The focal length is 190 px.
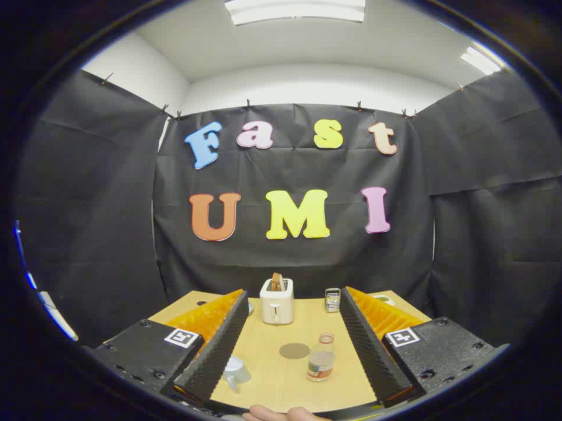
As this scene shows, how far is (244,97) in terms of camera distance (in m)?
1.314

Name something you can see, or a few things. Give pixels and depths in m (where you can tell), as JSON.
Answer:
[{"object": "bottle", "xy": [321, 357], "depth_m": 0.280}, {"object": "cup", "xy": [236, 372]}, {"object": "round coaster", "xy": [295, 351], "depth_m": 0.456}, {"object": "light wooden table", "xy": [288, 383]}, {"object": "toaster", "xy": [277, 302], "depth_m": 0.619}]

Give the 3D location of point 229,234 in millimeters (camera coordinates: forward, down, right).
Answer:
(1051, 155, -294)

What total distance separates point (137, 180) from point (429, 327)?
1.378 metres

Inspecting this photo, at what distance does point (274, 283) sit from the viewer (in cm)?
70.9

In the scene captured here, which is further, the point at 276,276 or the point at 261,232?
the point at 261,232

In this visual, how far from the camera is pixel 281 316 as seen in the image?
0.615m

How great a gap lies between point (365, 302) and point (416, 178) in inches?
49.49

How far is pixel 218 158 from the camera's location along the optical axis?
114.2 cm

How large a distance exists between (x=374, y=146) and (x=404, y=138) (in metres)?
0.281

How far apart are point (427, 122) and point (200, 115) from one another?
1.681 metres

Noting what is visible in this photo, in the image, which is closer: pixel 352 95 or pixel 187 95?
pixel 352 95

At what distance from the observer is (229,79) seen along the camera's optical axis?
1398 mm

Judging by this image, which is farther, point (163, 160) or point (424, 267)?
point (163, 160)

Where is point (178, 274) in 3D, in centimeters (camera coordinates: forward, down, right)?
(103.9, 45.7, -66.1)

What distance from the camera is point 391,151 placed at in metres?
1.067

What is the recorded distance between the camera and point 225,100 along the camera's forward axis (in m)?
1.331

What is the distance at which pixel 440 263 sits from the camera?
857 millimetres
